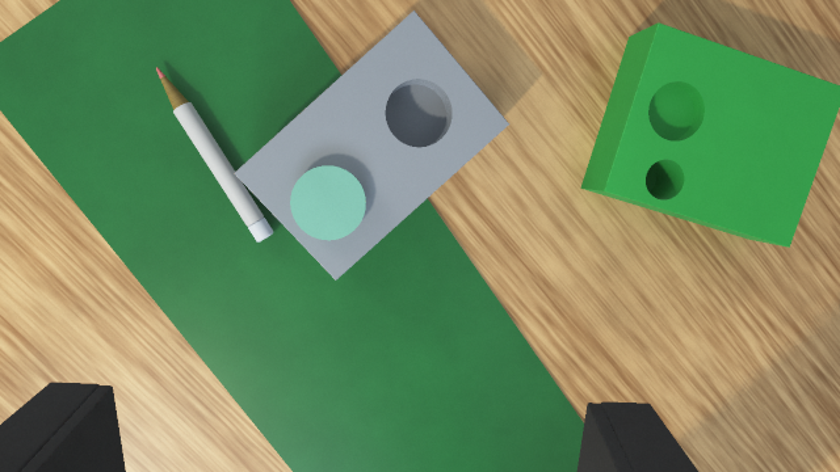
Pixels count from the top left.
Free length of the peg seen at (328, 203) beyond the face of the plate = 0.4 in
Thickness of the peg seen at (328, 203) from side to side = 1.8 in
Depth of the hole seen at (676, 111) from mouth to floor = 0.5 in
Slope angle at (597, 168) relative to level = 90 degrees
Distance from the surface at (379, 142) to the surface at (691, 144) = 8.3 in
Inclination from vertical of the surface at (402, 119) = 90 degrees
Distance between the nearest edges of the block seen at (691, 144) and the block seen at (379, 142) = 3.0 in
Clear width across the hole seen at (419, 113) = 1.7 in
